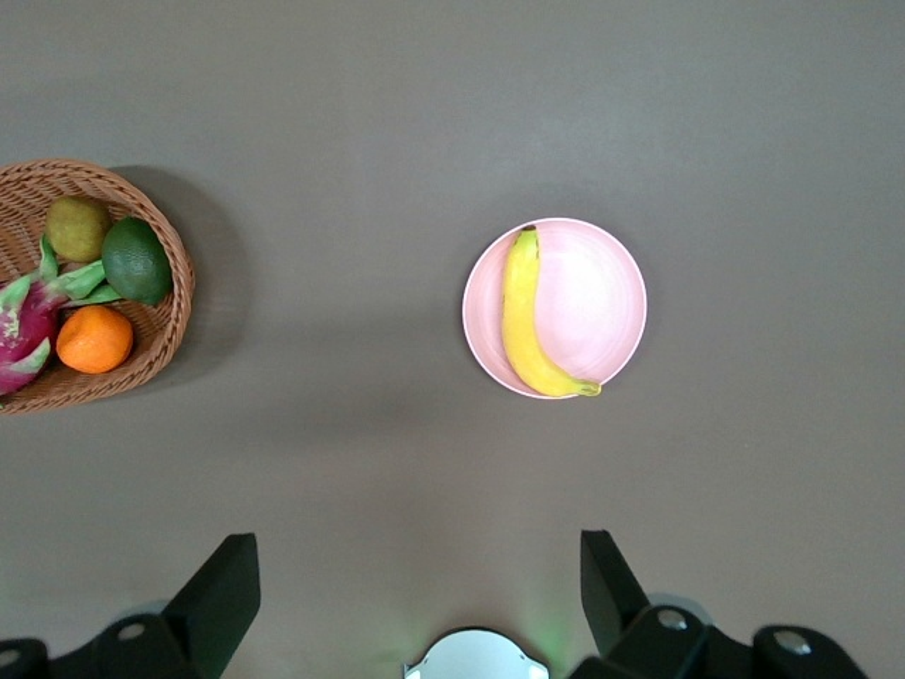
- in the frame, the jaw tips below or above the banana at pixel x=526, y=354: below
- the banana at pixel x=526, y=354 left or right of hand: right
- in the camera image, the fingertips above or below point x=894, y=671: above
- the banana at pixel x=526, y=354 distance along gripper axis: 43 centimeters
